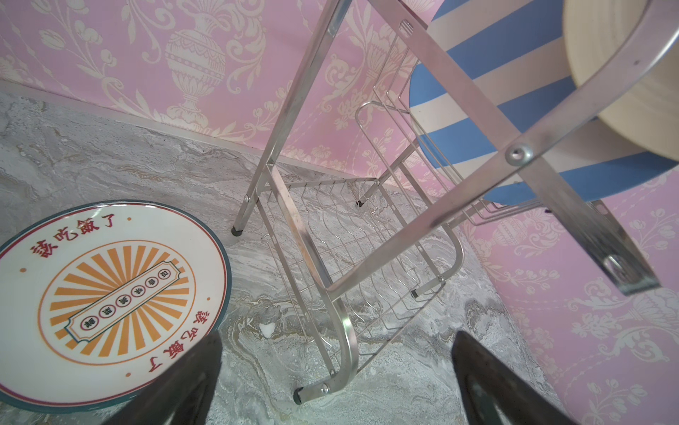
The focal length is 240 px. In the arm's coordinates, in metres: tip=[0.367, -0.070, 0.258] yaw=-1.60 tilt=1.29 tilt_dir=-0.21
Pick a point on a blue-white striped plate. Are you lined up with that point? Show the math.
Blue-white striped plate: pixel (503, 39)
Going straight down, the gripper lands at: (208, 412)
Offset right in the image ≈ 0.088 m
Offset up in the image ≈ 0.201 m
Image right, in the arm's axes = (cos(yaw), sin(yaw)) = (cos(-1.60), sin(-1.60)) = (-0.029, -1.000)
Image up, in the arm's axes = (-sin(yaw), cos(yaw)) = (1.000, -0.029)
Move = offset right * image right + offset up * image up = 0.088 * (-0.029, -1.000) + 0.201 * (1.000, -0.029) = (0.198, -0.094) m
New position = tip + move = (0.367, -0.070) + (0.198, -0.094) = (0.565, -0.164) m
Distance to move = sqrt(0.198^2 + (-0.094)^2) = 0.219 m
Lined up (within 0.02 m)? 0.219 >= 0.02, so no
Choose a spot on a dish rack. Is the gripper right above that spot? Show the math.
Dish rack: pixel (364, 242)
Going straight down, the gripper lands at: (208, 412)
Offset right in the image ≈ 0.226 m
Offset up in the image ≈ 0.288 m
Image right, in the arm's axes = (cos(yaw), sin(yaw)) = (cos(-1.60), sin(-1.60)) = (-0.029, -1.000)
Image up, in the arm's axes = (-sin(yaw), cos(yaw)) = (1.000, -0.029)
Move = offset right * image right + offset up * image up = 0.226 * (-0.029, -1.000) + 0.288 * (1.000, -0.029) = (0.281, -0.234) m
New position = tip + move = (0.367, -0.070) + (0.281, -0.234) = (0.648, -0.304) m
Distance to move = sqrt(0.281^2 + (-0.234)^2) = 0.366 m
Lined up (within 0.02 m)? 0.366 >= 0.02, so no
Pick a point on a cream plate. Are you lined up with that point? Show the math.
Cream plate: pixel (116, 275)
Going straight down, the gripper lands at: (208, 412)
Offset right in the image ≈ -0.133 m
Offset up in the image ≈ 0.103 m
Image right, in the arm's axes = (cos(yaw), sin(yaw)) = (cos(-1.60), sin(-1.60)) = (-0.029, -1.000)
Image up, in the arm's axes = (-sin(yaw), cos(yaw)) = (1.000, -0.029)
Move = offset right * image right + offset up * image up = -0.133 * (-0.029, -1.000) + 0.103 * (1.000, -0.029) = (0.107, 0.130) m
New position = tip + move = (0.367, -0.070) + (0.107, 0.130) = (0.474, 0.060) m
Distance to move = sqrt(0.107^2 + 0.130^2) = 0.168 m
Lined up (within 0.02 m)? 0.168 >= 0.02, so no
